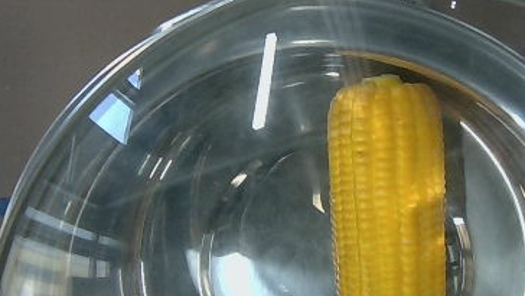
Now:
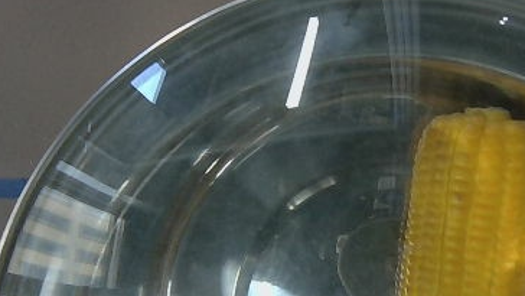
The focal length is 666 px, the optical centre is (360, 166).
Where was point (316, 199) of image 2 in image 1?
[251, 179]
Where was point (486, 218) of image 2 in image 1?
[387, 170]
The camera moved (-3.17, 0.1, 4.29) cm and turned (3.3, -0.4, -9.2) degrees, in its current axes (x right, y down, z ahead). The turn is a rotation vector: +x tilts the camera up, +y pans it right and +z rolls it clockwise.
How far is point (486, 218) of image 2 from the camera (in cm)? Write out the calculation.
Match in image 1: (387, 170)
Lens distortion: small
With the camera's turn undone = (387, 170) rotated by (-3.3, 0.4, 9.2) degrees = (388, 213)
Parallax in x = 388 - 486 = -98 px
Pixels from centre = 388 - 360 = 28 px
Depth = (focal length * move right - pixels from centre * move ahead) / parallax = (666 * (-3.17) - 28 * 4.29) / (-98) = (-2111.22 - 120.12) / (-98) = -2231.34 / (-98) = 22.8 cm
